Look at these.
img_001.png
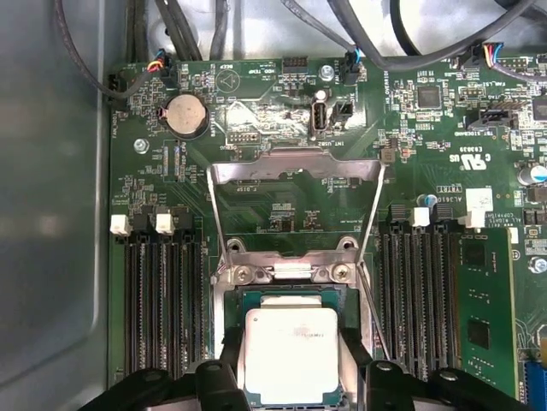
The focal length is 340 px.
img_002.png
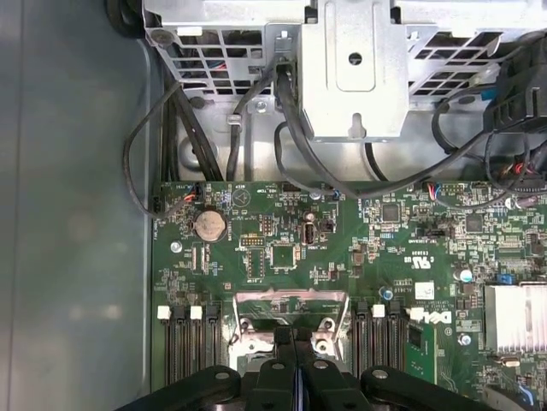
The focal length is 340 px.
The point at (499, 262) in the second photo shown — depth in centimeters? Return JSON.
{"value_cm": 23}
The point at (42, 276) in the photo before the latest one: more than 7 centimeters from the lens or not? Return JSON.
{"value": true}
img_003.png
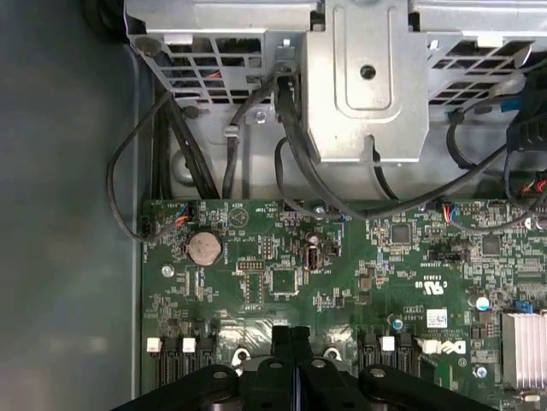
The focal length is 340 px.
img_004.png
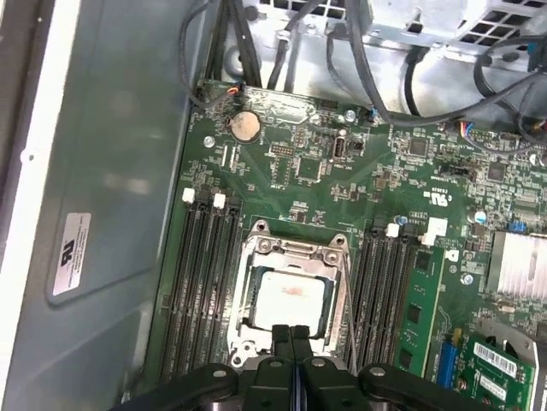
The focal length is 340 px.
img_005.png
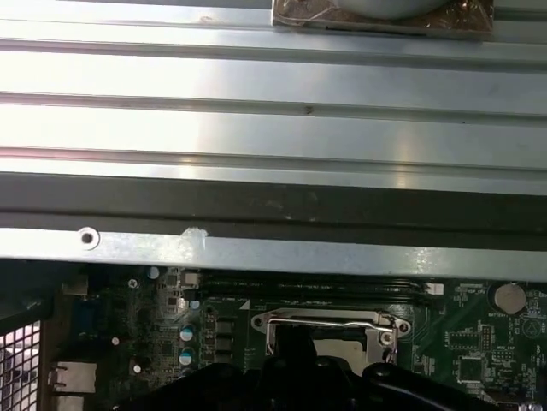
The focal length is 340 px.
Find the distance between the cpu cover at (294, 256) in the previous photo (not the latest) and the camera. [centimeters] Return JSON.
{"value_cm": 23}
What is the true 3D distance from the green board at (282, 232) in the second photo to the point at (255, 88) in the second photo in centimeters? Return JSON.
{"value_cm": 10}
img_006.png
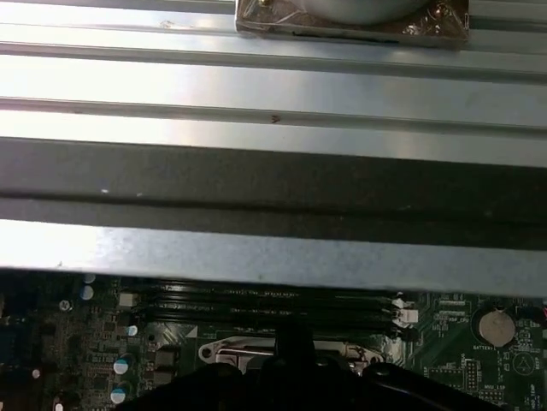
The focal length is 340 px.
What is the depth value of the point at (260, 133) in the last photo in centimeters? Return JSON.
{"value_cm": 23}
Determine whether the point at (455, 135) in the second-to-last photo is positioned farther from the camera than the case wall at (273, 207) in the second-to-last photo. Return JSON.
{"value": true}
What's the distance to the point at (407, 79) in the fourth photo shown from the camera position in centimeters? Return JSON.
{"value_cm": 24}
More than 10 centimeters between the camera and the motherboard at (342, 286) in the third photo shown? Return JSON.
{"value": true}
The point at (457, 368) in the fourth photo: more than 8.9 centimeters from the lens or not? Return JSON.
{"value": true}
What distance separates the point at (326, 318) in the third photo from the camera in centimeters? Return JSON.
{"value_cm": 21}
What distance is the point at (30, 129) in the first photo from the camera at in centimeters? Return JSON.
{"value_cm": 12}
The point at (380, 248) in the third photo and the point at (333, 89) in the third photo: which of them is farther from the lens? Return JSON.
{"value": "point at (380, 248) in the third photo"}
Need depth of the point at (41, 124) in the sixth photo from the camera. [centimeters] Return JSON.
{"value_cm": 22}
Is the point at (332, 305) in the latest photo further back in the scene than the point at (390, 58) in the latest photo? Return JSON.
{"value": false}
